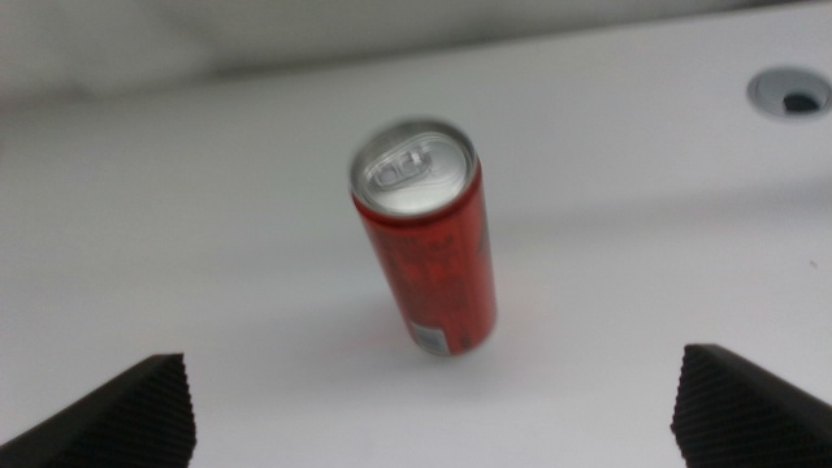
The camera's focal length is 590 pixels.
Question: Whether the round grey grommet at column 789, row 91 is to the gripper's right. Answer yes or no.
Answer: yes

